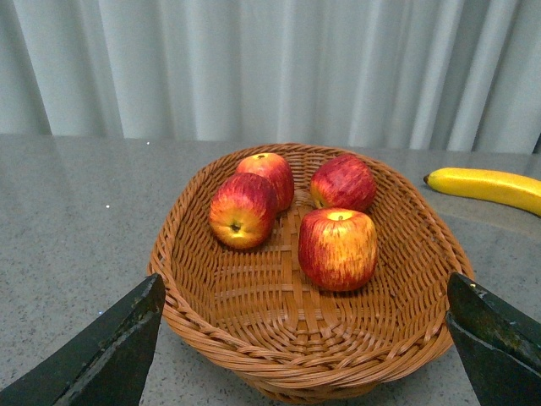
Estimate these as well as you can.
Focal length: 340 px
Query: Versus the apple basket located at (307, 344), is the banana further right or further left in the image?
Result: right
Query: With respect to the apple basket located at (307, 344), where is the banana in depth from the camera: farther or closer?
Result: farther
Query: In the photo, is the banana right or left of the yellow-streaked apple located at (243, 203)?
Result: right
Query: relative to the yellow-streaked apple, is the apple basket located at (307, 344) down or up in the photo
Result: down
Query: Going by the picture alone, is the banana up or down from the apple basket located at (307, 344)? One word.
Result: up
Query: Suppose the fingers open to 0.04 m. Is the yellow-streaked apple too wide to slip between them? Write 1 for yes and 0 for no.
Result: 1
